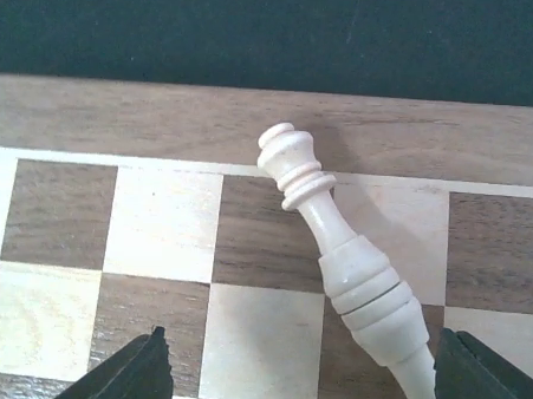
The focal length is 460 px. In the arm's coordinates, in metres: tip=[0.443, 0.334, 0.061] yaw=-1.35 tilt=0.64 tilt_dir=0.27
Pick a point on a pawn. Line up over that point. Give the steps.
Pawn: pixel (377, 306)
Where the gripper would land: (305, 342)
Error right in the image ≈ 0.017 m
Error up in the image ≈ 0.009 m
Image right, in the arm's axes = (cos(yaw), sin(yaw)) = (cos(-1.35), sin(-1.35)) = (0.219, -0.976)
Image up, in the arm's axes = (-sin(yaw), cos(yaw)) = (0.976, 0.219)
Move = error right × image right + error up × image up = 0.017 × (0.219, -0.976) + 0.009 × (0.976, 0.219) = (0.013, -0.015) m
New position = tip + move = (0.443, 0.334) + (0.013, -0.015) = (0.456, 0.319) m
Length of the move = √(0.013² + (-0.015)²) = 0.01985 m
Lined up to begin with (within 0.02 m)? 0.01985 < 0.02, so yes
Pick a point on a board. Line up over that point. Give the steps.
Board: pixel (59, 248)
Where the gripper would land: (305, 342)
Error right in the image ≈ -0.068 m
Error up in the image ≈ 0.025 m
Image right, in the arm's axes = (cos(yaw), sin(yaw)) = (cos(-1.35), sin(-1.35)) = (0.219, -0.976)
Image up, in the arm's axes = (-sin(yaw), cos(yaw)) = (0.976, 0.219)
Move = error right × image right + error up × image up = -0.068 × (0.219, -0.976) + 0.025 × (0.976, 0.219) = (0.010, 0.072) m
New position = tip + move = (0.443, 0.334) + (0.010, 0.072) = (0.453, 0.406) m
Length of the move = √(0.010² + 0.072²) = 0.073 m
Lined up to begin with (within 0.02 m)? 0.073 ≥ 0.02, so no
